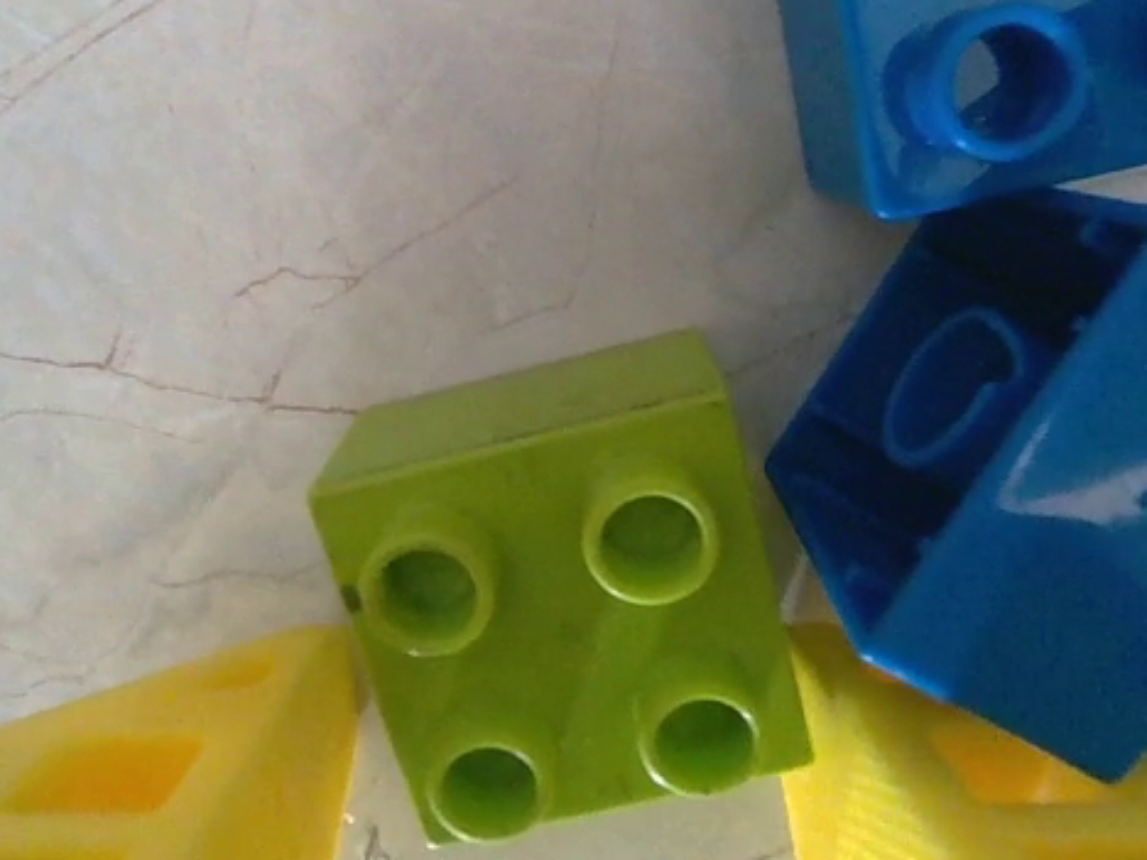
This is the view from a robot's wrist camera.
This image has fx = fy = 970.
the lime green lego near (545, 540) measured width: 30 mm.
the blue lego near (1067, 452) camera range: 54 mm.
